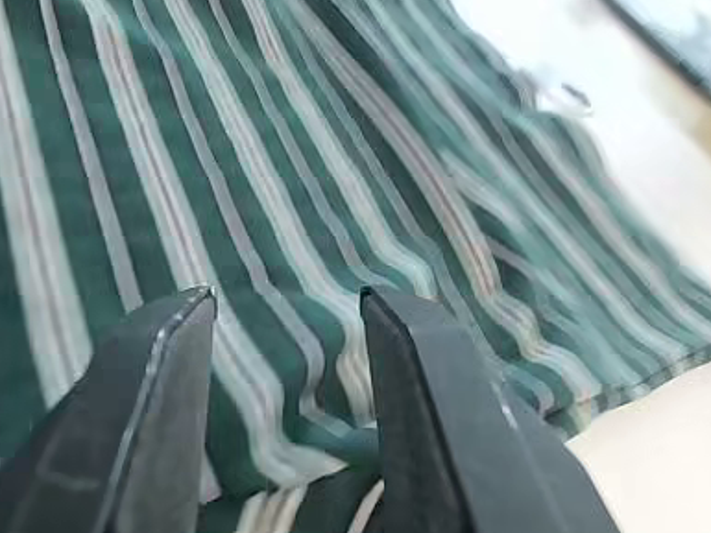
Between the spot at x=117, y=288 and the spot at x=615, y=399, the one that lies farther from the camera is the spot at x=615, y=399.
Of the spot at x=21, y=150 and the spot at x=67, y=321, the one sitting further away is the spot at x=21, y=150.
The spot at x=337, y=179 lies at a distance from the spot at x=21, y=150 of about 11.6 centimetres.
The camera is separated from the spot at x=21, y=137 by 14.9 centimetres.
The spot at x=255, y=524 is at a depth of 11.5 centimetres.
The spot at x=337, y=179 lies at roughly 22.4 centimetres from the camera.
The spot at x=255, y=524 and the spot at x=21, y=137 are 12.2 centimetres apart.
